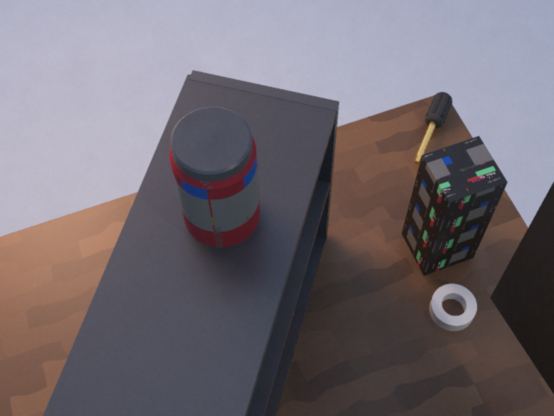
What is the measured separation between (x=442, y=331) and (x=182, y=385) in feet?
1.470

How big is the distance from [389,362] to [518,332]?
181 mm

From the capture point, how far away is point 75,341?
2.338 feet

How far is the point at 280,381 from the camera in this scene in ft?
3.233

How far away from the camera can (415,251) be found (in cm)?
106.8

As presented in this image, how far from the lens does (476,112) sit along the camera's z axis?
207.0cm

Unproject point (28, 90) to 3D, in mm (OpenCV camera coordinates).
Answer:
(-660, -312, 2125)

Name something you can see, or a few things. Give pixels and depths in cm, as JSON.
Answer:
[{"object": "screwdriver", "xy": [434, 119], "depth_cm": 116.4}]

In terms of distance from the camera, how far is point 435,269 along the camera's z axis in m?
1.061

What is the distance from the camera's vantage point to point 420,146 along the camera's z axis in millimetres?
1151

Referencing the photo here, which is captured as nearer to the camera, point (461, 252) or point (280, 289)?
point (280, 289)

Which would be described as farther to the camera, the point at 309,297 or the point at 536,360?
the point at 309,297

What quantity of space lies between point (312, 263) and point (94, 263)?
0.970 feet

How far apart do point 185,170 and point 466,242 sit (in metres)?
0.491

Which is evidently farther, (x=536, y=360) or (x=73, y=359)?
(x=536, y=360)

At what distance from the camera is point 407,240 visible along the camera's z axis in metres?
1.085

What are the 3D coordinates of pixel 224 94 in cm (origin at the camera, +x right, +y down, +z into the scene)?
(-5.6, -12.1, 84.8)

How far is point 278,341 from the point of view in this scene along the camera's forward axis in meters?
0.861
